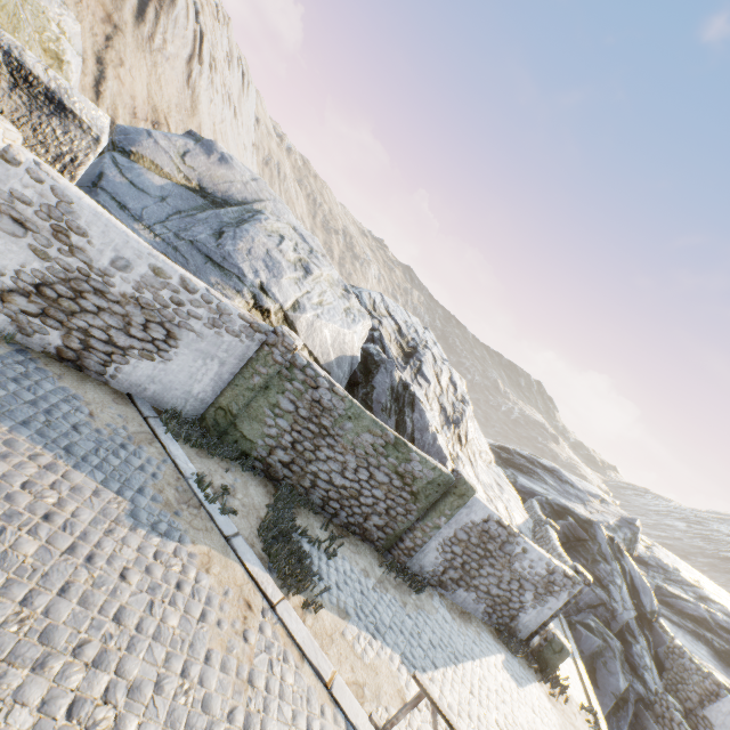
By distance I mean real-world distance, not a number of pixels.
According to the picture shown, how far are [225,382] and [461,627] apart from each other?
370 inches

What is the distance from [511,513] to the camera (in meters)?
17.7

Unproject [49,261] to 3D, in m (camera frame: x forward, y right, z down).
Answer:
(6.61, -5.71, -1.87)

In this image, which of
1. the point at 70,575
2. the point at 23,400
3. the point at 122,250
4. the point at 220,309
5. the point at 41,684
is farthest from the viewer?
the point at 220,309

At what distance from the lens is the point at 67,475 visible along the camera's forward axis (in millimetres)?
5527

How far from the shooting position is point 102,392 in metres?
7.48

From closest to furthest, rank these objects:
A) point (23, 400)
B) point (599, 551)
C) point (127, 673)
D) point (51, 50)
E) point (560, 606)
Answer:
point (127, 673) < point (23, 400) < point (51, 50) < point (560, 606) < point (599, 551)

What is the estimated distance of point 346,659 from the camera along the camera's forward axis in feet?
21.3

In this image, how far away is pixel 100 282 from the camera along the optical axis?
6.99m

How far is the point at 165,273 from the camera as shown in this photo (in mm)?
7285

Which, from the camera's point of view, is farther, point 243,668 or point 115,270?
point 115,270

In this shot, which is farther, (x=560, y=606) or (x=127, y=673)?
(x=560, y=606)

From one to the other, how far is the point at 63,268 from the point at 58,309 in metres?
0.81

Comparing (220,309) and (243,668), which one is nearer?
(243,668)

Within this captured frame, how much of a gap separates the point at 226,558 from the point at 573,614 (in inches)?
754

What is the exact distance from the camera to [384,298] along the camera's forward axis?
2116 centimetres

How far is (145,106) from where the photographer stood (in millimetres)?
23156

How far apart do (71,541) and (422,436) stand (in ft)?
30.9

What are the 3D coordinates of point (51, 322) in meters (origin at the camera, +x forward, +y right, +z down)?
(7.00, -6.00, -0.82)

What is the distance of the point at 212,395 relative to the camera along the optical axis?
863 cm

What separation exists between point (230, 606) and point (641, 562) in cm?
3293

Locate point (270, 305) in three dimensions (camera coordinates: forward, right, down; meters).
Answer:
(9.25, -2.38, -1.52)

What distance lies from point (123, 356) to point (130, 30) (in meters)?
28.1
